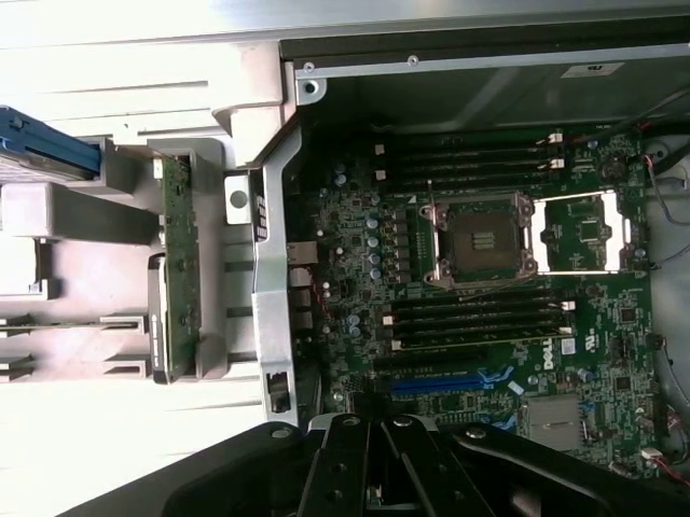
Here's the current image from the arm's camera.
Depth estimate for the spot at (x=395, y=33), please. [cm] 19.9cm
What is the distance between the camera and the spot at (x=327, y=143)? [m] 0.348m
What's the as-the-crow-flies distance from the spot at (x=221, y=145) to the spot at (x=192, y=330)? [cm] 15.8cm
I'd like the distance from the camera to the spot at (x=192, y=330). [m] 0.333m
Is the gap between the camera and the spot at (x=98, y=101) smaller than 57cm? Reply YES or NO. YES
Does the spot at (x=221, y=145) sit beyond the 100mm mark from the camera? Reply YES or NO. YES
